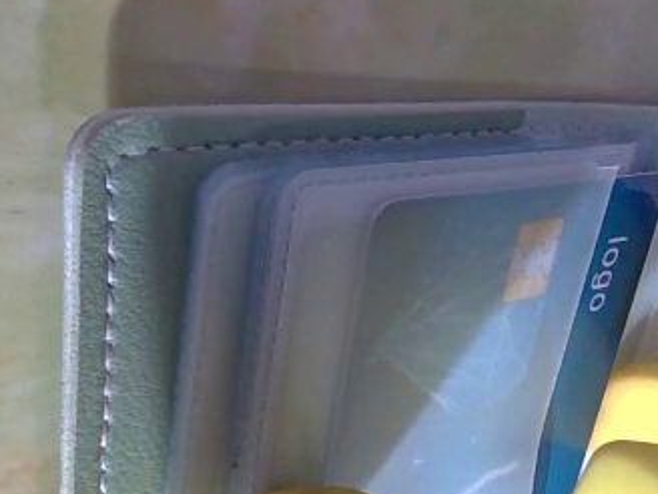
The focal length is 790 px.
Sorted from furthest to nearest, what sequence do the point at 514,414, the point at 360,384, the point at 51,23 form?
1. the point at 514,414
2. the point at 360,384
3. the point at 51,23

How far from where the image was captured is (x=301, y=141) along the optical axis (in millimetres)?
85

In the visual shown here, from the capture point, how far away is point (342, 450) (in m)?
0.098

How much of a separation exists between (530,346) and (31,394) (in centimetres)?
6.7

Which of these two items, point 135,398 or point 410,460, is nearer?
point 135,398

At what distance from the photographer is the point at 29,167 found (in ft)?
0.232

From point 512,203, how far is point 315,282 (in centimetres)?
3.0

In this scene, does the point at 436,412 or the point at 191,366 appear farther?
the point at 436,412

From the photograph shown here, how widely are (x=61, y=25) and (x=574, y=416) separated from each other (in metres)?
0.095

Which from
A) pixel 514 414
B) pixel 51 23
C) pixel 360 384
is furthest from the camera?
pixel 514 414

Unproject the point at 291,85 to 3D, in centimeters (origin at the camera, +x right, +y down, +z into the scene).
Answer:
(-0.4, -1.7, 8.3)

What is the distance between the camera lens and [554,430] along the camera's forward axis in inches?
4.84

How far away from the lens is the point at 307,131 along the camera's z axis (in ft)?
0.279

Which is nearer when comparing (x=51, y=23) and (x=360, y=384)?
(x=51, y=23)

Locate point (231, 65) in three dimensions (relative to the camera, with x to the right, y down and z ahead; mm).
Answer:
(-10, -18, 78)

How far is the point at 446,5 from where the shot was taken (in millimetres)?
90

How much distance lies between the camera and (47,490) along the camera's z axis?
86 mm

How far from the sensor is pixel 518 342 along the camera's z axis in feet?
0.362

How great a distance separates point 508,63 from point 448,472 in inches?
2.25

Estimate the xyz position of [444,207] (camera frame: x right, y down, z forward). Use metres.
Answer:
(0.013, -0.005, 0.092)

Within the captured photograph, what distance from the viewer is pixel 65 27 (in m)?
0.068
